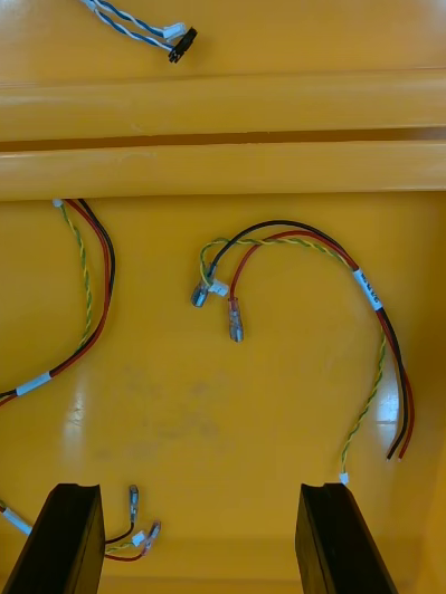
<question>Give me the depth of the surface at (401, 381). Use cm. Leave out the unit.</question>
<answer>23.5</answer>
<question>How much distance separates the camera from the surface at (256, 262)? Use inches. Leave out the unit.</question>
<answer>8.3</answer>
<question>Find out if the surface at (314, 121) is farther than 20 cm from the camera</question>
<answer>no</answer>
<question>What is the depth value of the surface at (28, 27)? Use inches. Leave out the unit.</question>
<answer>6.6</answer>
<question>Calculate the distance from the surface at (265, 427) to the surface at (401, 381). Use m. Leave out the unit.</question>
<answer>0.076</answer>
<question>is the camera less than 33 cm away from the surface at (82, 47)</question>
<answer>yes</answer>
